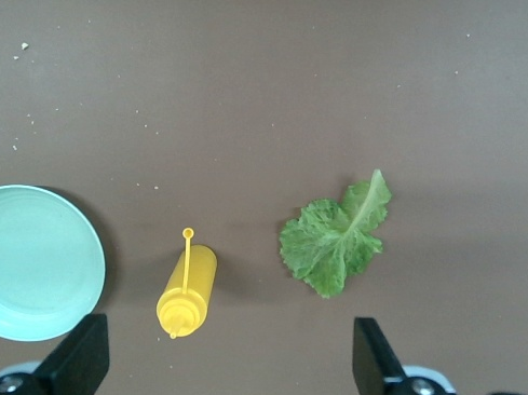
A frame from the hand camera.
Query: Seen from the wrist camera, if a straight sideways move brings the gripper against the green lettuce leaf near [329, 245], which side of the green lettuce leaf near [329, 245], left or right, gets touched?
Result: left
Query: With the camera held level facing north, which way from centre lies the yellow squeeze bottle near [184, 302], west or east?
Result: west
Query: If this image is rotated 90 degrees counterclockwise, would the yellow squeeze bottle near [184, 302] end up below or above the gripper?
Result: below
